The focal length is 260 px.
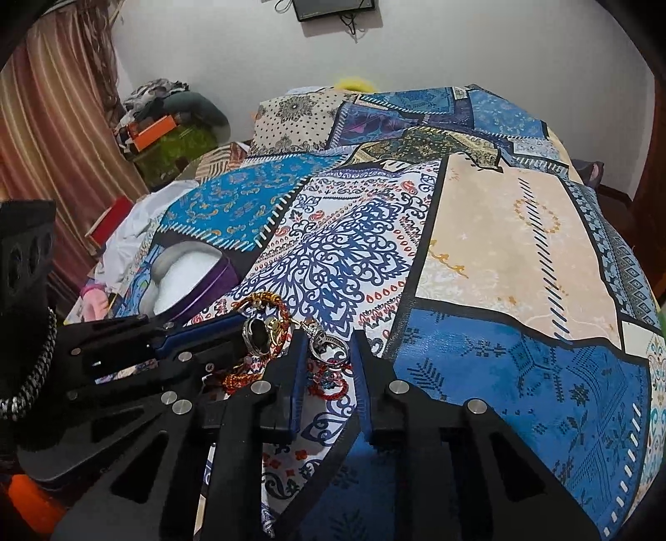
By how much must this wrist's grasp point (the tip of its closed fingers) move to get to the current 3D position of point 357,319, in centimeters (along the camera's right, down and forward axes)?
(1.6, -1.4, 0.4)

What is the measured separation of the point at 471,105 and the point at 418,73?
0.774 meters

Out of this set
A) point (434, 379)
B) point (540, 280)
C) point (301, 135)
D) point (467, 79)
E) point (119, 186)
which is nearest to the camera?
point (434, 379)

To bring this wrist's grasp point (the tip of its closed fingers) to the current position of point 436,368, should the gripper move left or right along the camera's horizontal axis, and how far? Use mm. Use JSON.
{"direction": "right", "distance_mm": 49}

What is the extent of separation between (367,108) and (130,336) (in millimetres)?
647

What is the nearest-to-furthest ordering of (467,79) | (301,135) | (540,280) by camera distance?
(540,280)
(301,135)
(467,79)

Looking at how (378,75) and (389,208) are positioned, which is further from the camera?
(378,75)

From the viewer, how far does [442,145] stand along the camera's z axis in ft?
1.136

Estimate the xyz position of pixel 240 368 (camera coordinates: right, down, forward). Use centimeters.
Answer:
(-4.6, 5.1, 13.1)

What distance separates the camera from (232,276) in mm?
221

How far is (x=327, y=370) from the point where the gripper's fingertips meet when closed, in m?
0.019

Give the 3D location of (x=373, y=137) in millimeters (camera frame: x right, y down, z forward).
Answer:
(112, -318, 525)

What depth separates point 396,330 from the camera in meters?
0.123

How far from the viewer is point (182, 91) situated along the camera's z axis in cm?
113.0

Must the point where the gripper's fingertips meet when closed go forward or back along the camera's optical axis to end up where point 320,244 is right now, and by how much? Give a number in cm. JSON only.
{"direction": "forward", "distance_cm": 4.5}

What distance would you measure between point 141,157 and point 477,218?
5.972ft

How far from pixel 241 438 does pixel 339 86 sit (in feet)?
5.006

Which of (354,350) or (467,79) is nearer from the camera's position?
(354,350)

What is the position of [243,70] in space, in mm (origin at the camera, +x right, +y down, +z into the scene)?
(-489, -1233, 1128)

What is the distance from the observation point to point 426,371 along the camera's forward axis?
0.339 feet

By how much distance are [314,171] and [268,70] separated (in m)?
1.328

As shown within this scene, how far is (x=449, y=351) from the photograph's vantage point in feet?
0.351

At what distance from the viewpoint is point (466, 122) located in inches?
17.87

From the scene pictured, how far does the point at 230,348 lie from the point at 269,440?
0.074 meters

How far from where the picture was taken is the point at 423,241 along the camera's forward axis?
16.4 cm

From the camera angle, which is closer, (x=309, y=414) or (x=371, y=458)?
(x=371, y=458)

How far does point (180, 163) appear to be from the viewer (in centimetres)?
109.2
